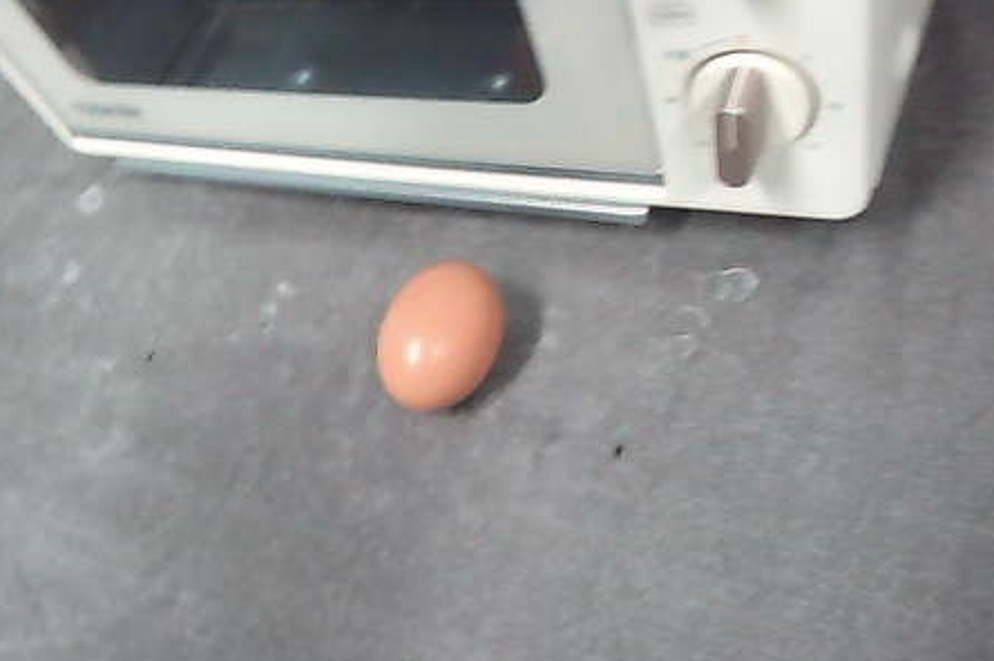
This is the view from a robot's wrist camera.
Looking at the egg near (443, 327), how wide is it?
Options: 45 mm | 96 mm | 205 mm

45 mm

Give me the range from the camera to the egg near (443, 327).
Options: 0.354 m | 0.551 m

0.354 m

